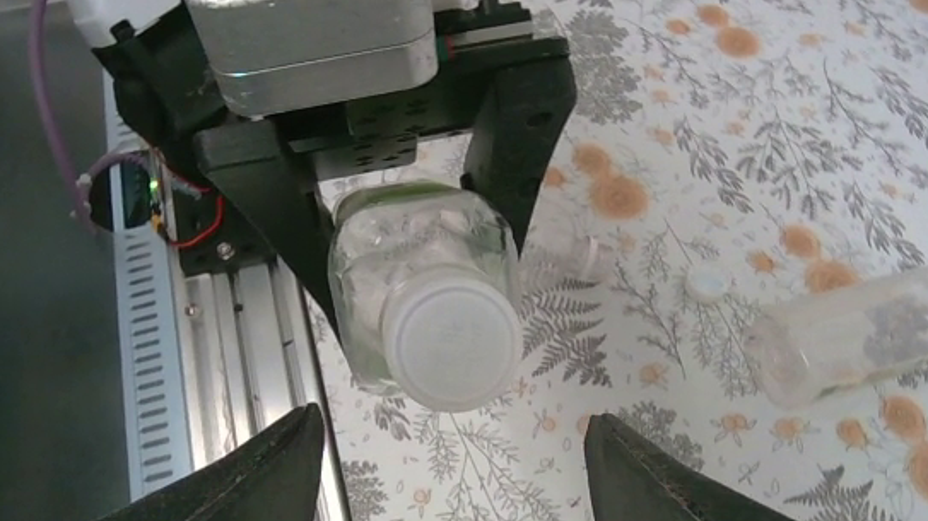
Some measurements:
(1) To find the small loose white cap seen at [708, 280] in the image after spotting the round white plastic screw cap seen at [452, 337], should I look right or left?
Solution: right
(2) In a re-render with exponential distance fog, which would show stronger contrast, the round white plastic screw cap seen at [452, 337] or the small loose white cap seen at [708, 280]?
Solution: the round white plastic screw cap
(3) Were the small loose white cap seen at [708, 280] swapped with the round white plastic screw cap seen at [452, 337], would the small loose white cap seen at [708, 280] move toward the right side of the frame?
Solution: no
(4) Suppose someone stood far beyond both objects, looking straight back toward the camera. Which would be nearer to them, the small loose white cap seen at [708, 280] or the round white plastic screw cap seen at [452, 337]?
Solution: the small loose white cap
